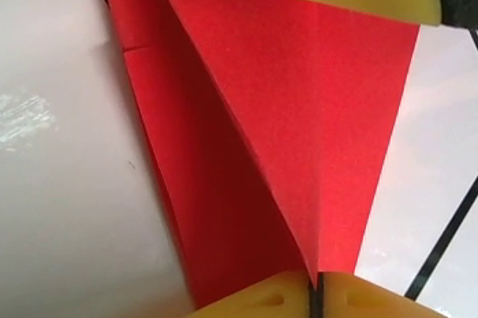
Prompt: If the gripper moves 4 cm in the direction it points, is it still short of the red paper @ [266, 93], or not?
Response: no

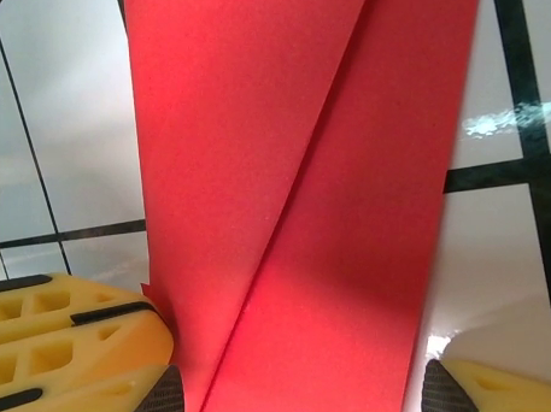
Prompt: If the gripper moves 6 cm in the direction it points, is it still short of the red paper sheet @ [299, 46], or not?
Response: no

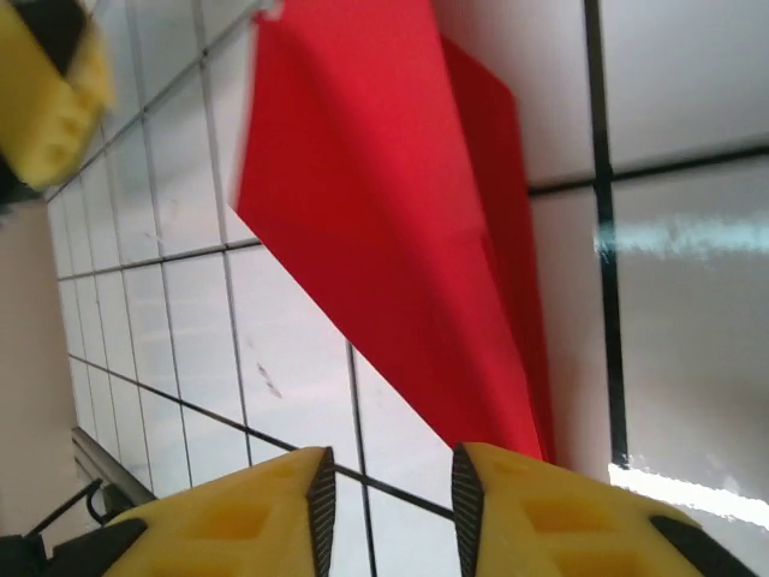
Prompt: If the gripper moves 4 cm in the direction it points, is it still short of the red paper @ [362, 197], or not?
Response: yes

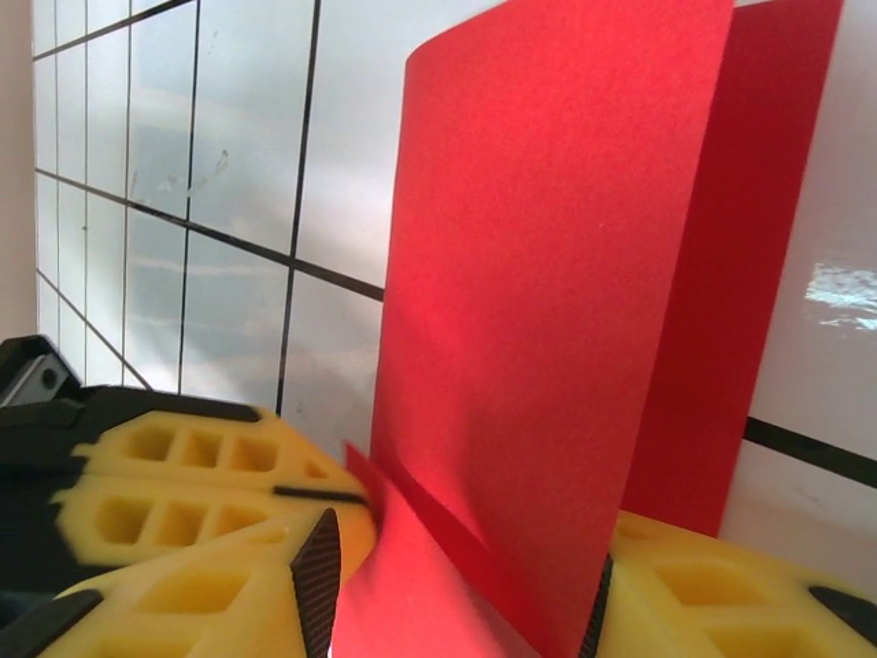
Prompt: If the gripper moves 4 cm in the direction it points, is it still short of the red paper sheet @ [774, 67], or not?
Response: no

